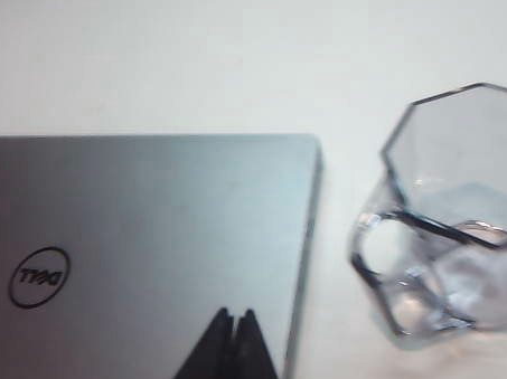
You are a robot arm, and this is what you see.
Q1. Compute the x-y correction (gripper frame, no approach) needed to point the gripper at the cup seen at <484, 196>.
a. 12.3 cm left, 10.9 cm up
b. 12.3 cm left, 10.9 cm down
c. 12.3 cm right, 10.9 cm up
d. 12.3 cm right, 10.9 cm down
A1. d

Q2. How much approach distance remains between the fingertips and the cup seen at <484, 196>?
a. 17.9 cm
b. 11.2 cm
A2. a

